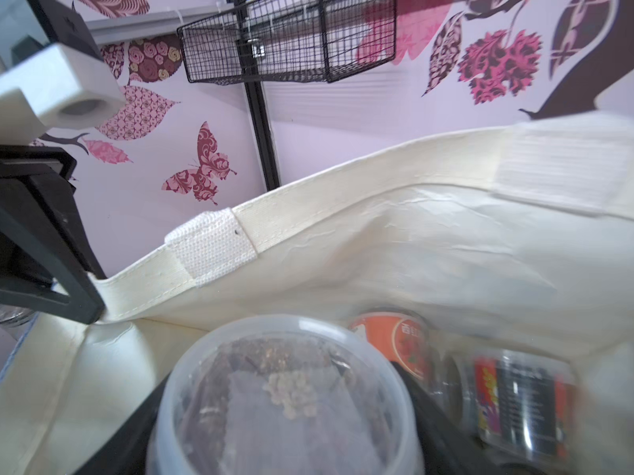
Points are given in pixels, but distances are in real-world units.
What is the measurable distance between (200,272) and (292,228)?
2.20 inches

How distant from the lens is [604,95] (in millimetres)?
328

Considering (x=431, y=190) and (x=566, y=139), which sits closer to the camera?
(x=566, y=139)

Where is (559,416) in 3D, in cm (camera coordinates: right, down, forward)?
(18.2, 12.7, 22.7)

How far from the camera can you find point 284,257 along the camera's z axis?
6.26 inches

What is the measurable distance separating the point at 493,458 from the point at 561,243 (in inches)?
7.57

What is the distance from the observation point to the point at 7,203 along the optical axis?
4.68 inches

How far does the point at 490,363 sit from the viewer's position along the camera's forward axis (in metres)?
0.25

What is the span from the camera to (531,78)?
14.00 inches

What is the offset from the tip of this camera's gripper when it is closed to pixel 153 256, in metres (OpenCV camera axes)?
(-0.078, -0.039, 0.039)

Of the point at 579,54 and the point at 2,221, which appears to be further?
the point at 579,54

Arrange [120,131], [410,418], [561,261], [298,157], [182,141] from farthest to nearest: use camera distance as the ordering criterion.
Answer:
[298,157] → [182,141] → [120,131] → [561,261] → [410,418]

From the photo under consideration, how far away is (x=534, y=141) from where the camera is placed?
0.13 meters

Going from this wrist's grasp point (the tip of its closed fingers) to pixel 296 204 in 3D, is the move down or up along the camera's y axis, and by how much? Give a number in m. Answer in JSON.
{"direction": "up", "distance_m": 0.065}

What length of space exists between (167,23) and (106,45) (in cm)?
11.5

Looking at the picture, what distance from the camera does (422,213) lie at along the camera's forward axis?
0.17m

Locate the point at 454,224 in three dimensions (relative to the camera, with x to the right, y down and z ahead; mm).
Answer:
(80, -7, 168)

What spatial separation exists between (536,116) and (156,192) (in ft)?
2.21

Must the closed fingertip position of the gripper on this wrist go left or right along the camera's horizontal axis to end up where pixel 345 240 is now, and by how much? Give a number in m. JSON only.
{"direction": "right", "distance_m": 0.027}

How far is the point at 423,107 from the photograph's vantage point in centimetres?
44.8

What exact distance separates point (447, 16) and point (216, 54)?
448mm

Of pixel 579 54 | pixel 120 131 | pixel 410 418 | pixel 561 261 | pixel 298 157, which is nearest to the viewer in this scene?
pixel 410 418

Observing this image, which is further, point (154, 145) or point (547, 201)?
point (154, 145)

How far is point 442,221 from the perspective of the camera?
169mm

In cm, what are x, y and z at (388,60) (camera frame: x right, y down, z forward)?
(9.8, -23.4, 38.4)

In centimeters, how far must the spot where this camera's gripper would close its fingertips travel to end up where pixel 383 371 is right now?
3.4

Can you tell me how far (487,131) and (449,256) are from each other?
0.09m
